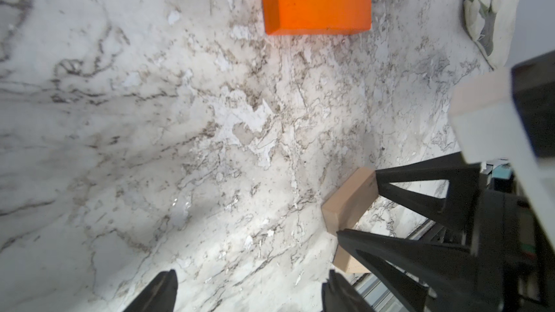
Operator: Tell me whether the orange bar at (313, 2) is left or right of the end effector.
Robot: right
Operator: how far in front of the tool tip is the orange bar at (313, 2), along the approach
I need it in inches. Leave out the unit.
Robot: 3.5
